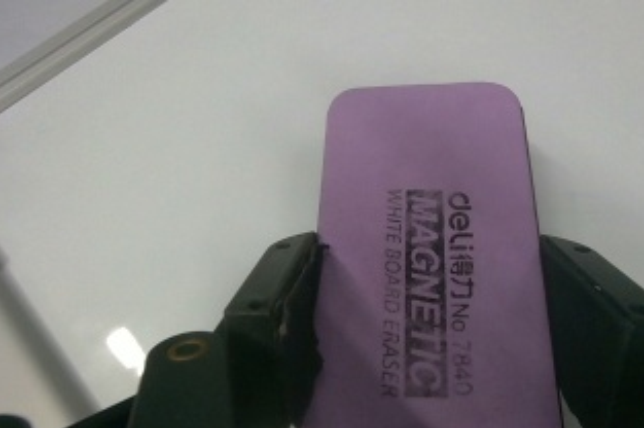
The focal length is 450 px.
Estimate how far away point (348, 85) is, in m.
0.158
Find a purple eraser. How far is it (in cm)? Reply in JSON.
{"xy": [433, 420], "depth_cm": 7.6}
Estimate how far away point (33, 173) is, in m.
0.155
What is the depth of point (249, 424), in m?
0.073
